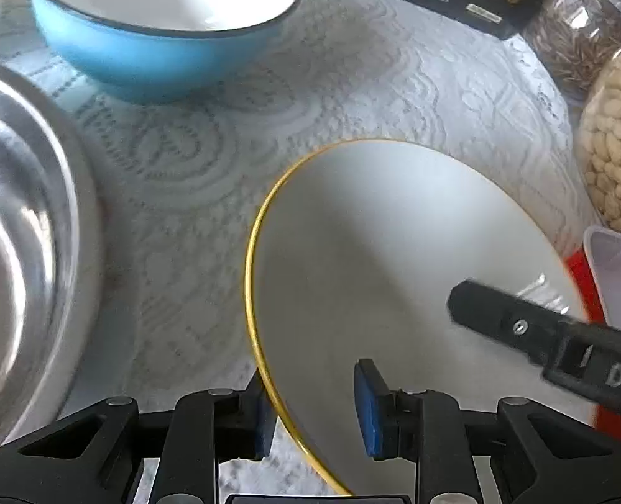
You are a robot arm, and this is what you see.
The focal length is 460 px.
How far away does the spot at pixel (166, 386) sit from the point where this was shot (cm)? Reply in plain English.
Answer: Along the camera's viewing axis, the spot at pixel (166, 386) is 17.1 cm out.
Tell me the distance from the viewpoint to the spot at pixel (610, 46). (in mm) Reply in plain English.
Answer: Measured from the camera, the spot at pixel (610, 46) is 391 mm away.
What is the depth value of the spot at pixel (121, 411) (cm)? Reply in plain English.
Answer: From the lens, the spot at pixel (121, 411) is about 8.7 cm away.
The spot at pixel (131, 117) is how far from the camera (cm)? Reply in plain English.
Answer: From the lens, the spot at pixel (131, 117) is about 22.2 cm away.
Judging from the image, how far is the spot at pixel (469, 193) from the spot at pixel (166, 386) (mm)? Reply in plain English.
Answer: The 3D distance between the spot at pixel (469, 193) and the spot at pixel (166, 386) comes to 149 mm.
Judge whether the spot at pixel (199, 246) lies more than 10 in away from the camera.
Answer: No
